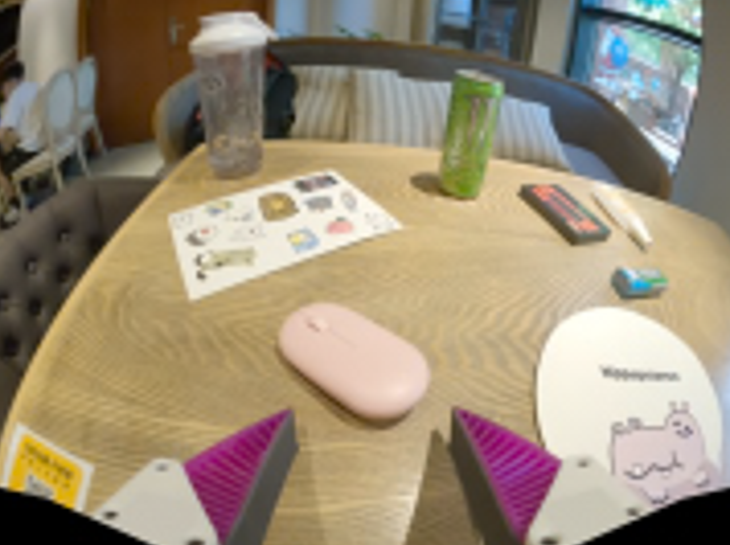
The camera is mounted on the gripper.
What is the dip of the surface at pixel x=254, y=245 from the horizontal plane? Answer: Roughly 1 degree
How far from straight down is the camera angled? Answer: Roughly 49 degrees
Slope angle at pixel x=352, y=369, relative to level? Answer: Roughly 3 degrees
